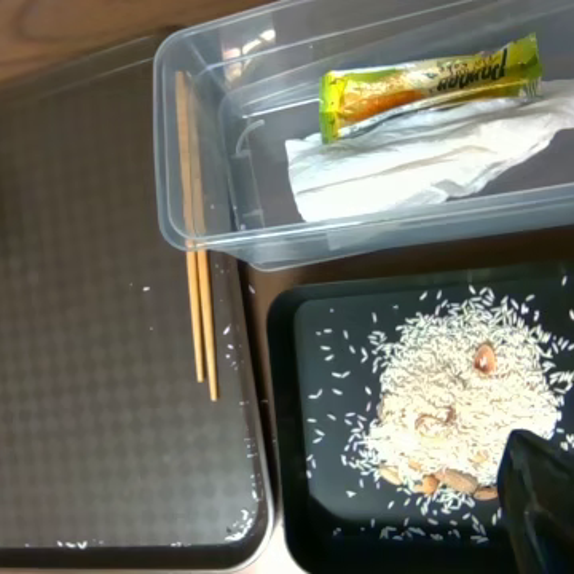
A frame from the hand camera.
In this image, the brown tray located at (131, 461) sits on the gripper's left.
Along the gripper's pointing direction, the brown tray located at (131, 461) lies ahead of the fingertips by 9 in.
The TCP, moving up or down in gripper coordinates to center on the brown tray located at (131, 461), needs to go 9 in down.
